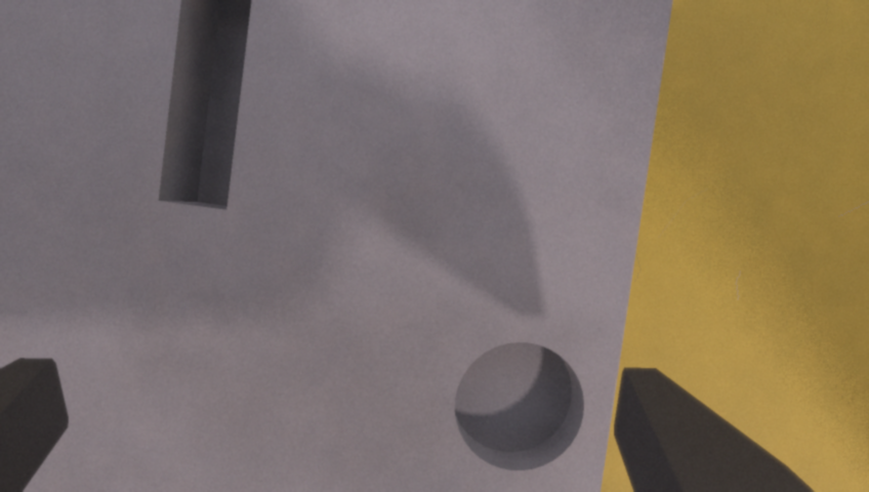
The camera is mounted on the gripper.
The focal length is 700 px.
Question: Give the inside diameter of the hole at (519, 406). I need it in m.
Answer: 0.028m

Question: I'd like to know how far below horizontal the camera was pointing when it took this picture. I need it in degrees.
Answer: 86 degrees

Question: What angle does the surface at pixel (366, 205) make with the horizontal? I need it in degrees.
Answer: 0 degrees

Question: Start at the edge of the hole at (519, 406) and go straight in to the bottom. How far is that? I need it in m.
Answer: 0.012m

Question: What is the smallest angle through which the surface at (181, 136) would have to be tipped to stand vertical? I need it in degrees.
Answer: 0 degrees

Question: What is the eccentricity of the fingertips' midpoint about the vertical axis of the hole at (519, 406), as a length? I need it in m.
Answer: 0.037m

